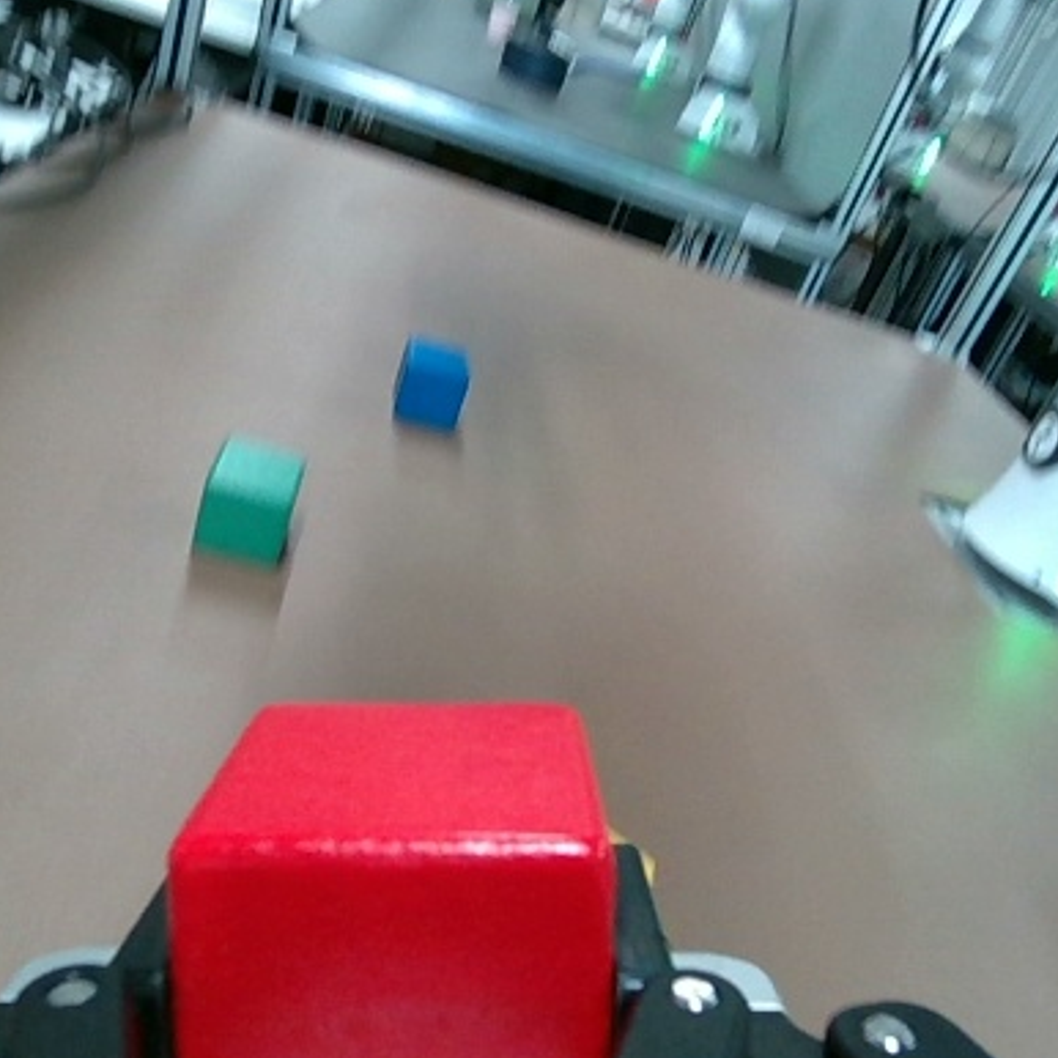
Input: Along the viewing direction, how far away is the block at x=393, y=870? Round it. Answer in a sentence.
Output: Relative to the camera, the block at x=393, y=870 sits at a depth of 11 centimetres.
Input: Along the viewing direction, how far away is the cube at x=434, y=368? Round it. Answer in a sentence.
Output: Relative to the camera, the cube at x=434, y=368 sits at a depth of 82 centimetres.
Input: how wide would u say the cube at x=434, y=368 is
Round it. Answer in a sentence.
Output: The span of the cube at x=434, y=368 from edge to edge is 5 centimetres.
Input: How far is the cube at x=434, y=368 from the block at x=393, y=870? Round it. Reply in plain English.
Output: Straight-line distance, the cube at x=434, y=368 to the block at x=393, y=870: 72 centimetres.
